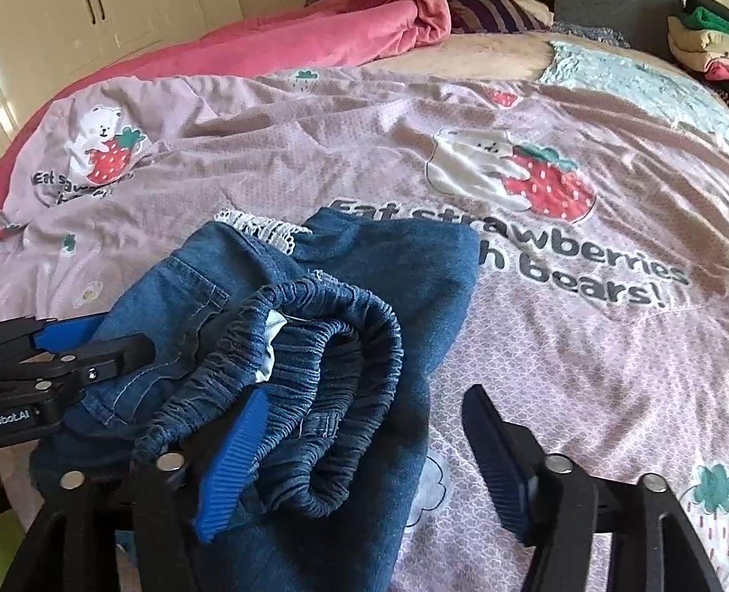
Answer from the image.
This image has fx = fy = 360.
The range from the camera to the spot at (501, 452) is 78 mm.
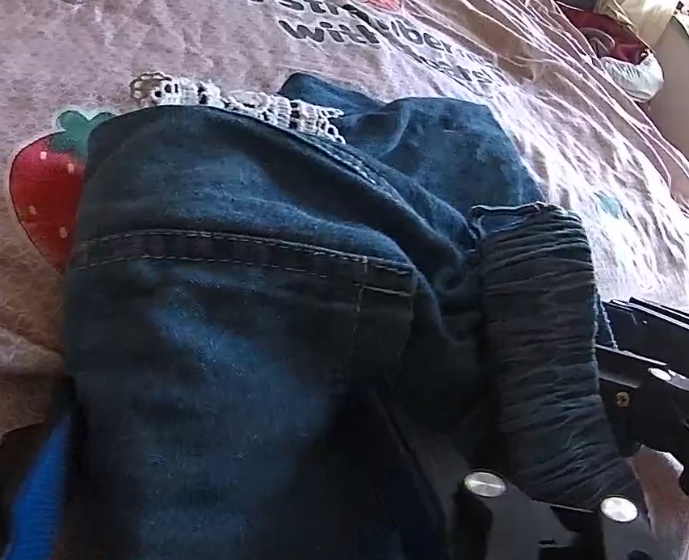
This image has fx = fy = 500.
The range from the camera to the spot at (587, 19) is 1479 mm.
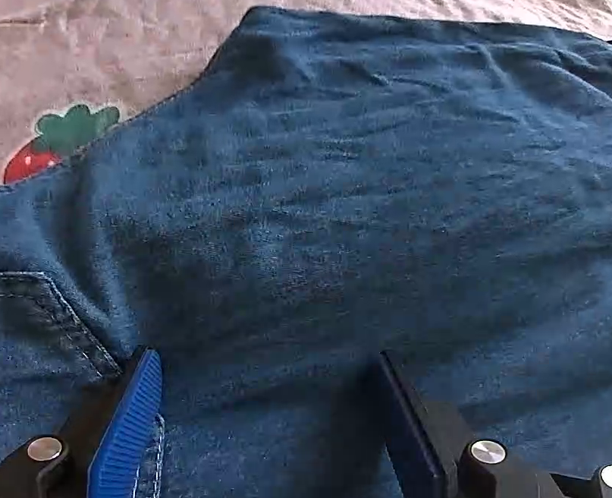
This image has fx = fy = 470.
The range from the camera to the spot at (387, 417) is 101 mm.
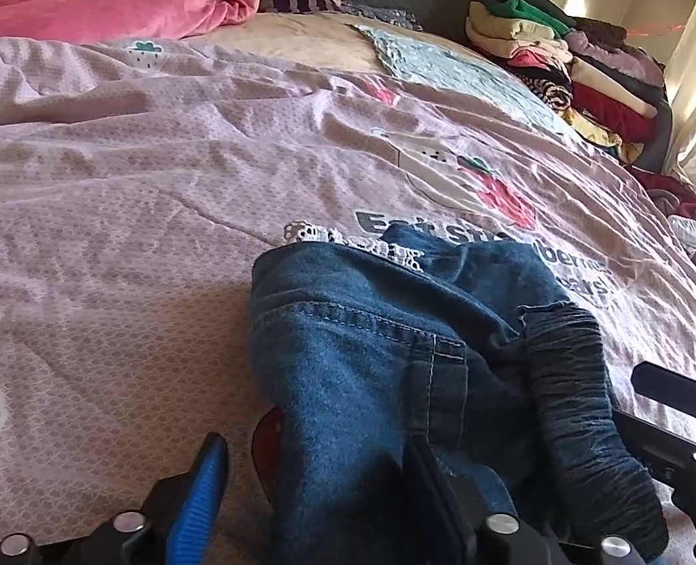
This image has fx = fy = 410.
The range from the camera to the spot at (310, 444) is 101 mm.
